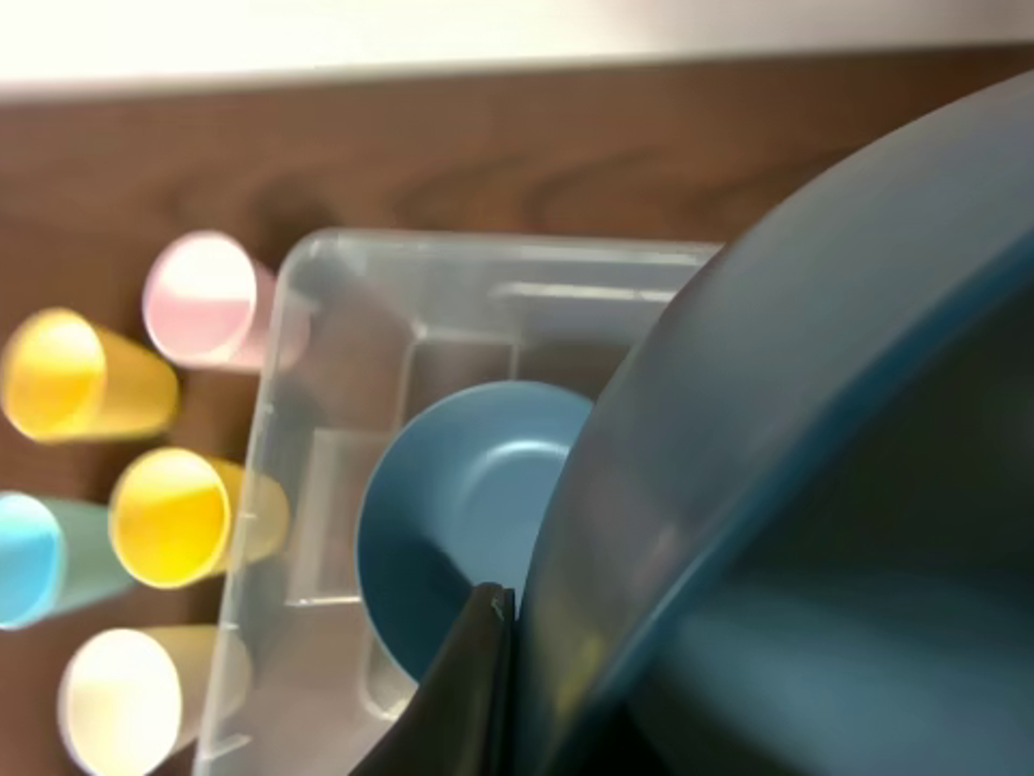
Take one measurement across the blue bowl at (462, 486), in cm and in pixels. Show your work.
Physical size ~ 15.1 cm
Edges: (399, 663), (503, 382)
Size in the image = sqrt((503 - 399)**2 + (663 - 382)**2) = 300 px
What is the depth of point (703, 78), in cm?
45.2
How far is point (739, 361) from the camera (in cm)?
7.0
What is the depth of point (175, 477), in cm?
41.1
